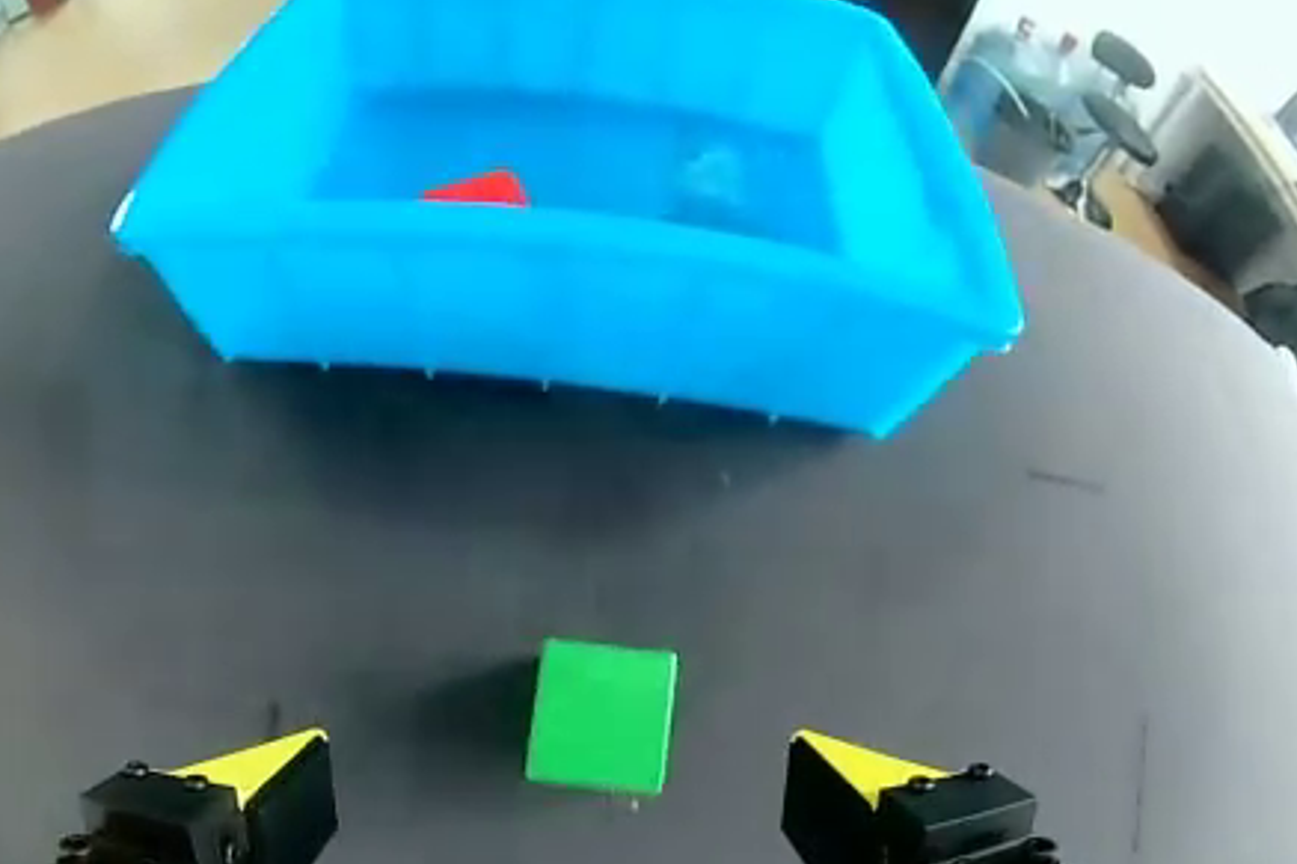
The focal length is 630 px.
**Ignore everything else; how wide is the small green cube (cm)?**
2.8

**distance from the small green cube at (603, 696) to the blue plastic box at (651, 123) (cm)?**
22.4

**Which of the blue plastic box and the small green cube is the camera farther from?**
blue plastic box

